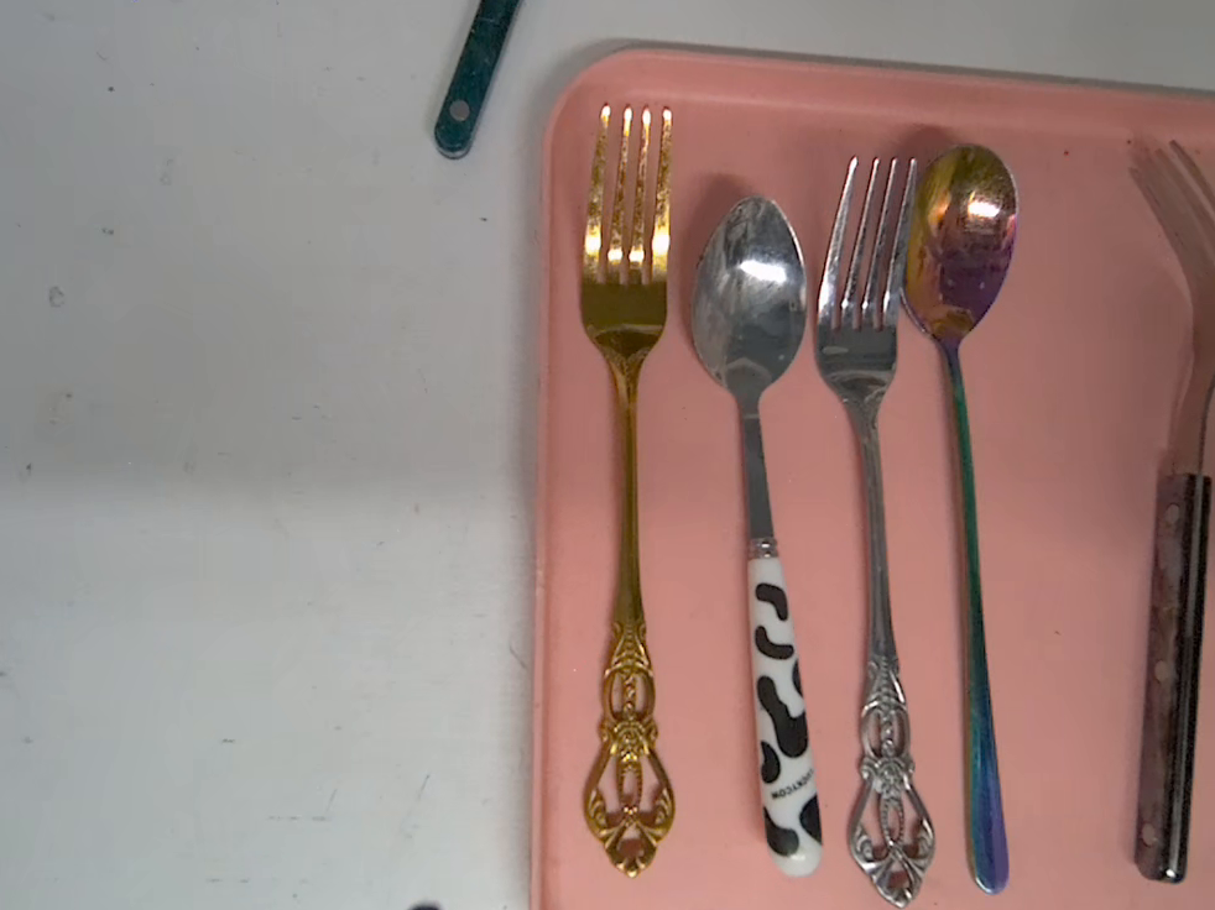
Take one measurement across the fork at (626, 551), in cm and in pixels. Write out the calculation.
Real span ~ 21.0 cm
Endpoints: (625, 108), (628, 875)
Span in the image = sqrt((628 - 625)**2 + (875 - 108)**2) = 767 px
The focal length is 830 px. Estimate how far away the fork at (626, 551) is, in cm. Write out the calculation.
Depth = focal length * real span / span in the image = 830 * 21.0 / 767 = 22.7 cm
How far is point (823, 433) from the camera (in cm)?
26.1
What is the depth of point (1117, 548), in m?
0.268
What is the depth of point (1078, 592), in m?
0.264
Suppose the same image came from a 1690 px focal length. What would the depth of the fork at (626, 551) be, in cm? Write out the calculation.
Depth = focal length * real span / span in the image = 1690 * 21.0 / 767 = 46.3 cm
